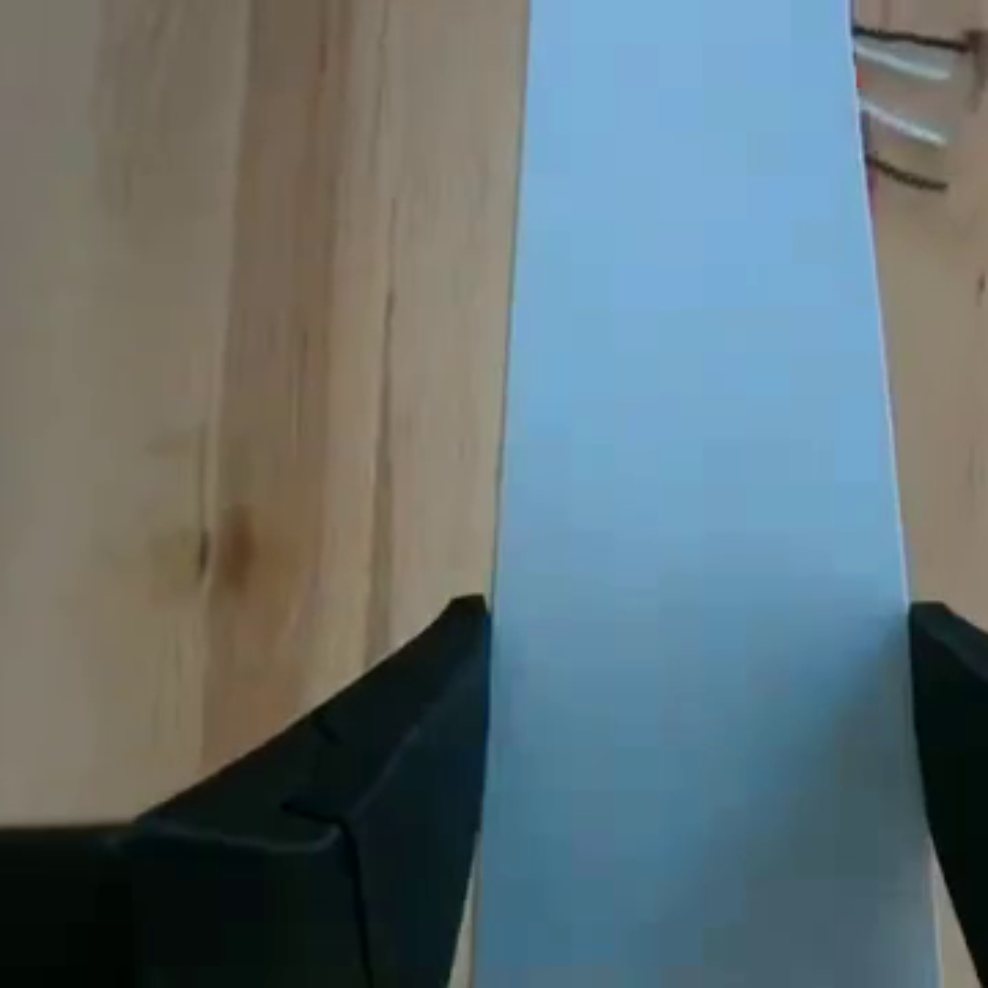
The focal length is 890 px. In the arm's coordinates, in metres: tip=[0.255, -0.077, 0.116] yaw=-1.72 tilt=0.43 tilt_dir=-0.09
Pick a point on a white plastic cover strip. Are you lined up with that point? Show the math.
White plastic cover strip: at (703, 841)
Where the gripper would land: (700, 649)
Offset right in the image: about -0.001 m
Offset up in the image: about -0.018 m
Image right, in the arm's axes = (cos(yaw), sin(yaw)) = (cos(-1.72), sin(-1.72)) = (-0.149, -0.989)
Image up, in the arm's axes = (-sin(yaw), cos(yaw)) = (0.989, -0.149)
Move = offset right * image right + offset up * image up = -0.001 * (-0.149, -0.989) + (-0.018) * (0.989, -0.149) = (-0.018, 0.004) m
Target = tip + move = (0.255, -0.077) + (-0.018, 0.004) = (0.237, -0.073) m
Distance to move = sqrt((-0.018)^2 + 0.004^2) = 0.018 m
Lined up (within 0.02 m)? 0.018 < 0.02, so yes
